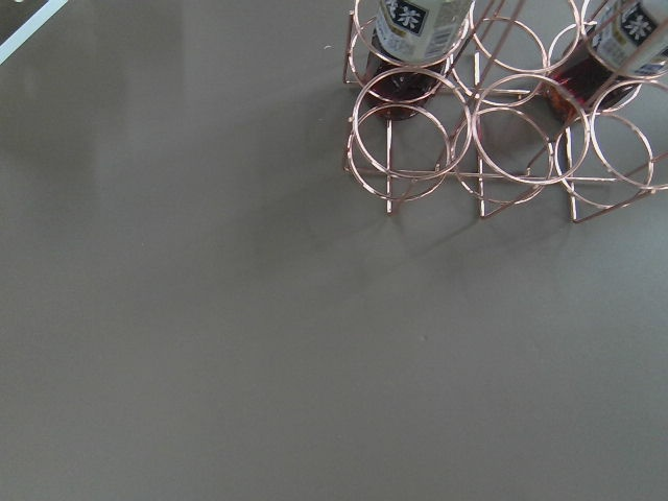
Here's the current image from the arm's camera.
The spot at pixel 407,77 is at a depth of 38.6 cm.
From the look of it, the spot at pixel 607,363 is 44.1 cm from the camera.
The estimated depth of the spot at pixel 177,194 from the camera is 45.1 cm.
The distance between the lens and the spot at pixel 287,140 is 46.4 cm.
The estimated depth of the spot at pixel 556,97 from the camera is 45.4 cm.
The z-distance from the camera to the spot at pixel 230,75 is 47.3 cm.
The picture puts the spot at pixel 420,419 at a depth of 42.6 cm.
